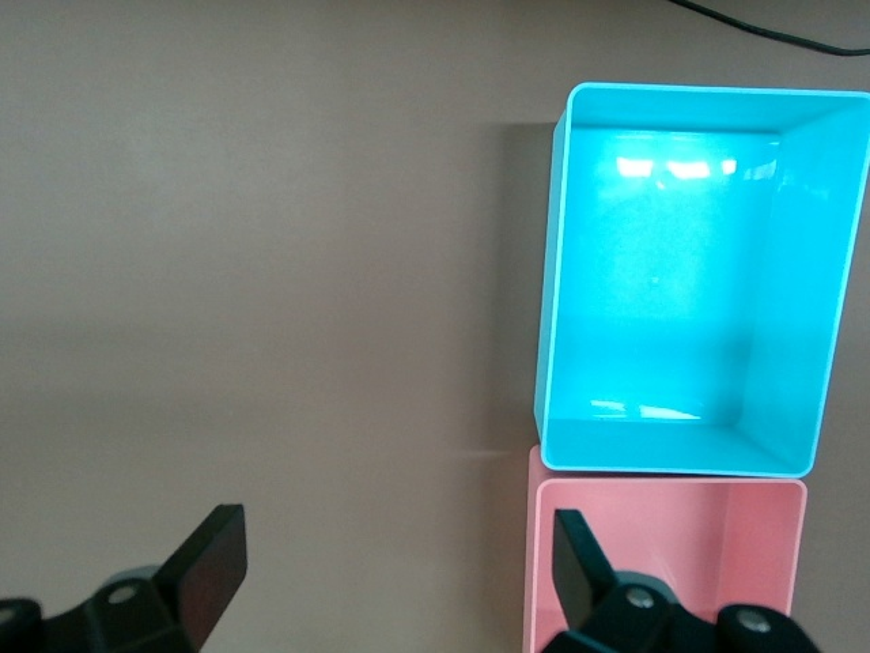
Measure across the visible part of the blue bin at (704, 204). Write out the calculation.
Physical size: about 31.5 cm
Edge pixels: (687, 472), (715, 88)
Apparent size = sqrt((715 - 687)^2 + (472 - 88)^2) = 385 px
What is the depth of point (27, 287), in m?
0.54
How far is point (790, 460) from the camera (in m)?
0.47
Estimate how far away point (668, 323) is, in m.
0.53
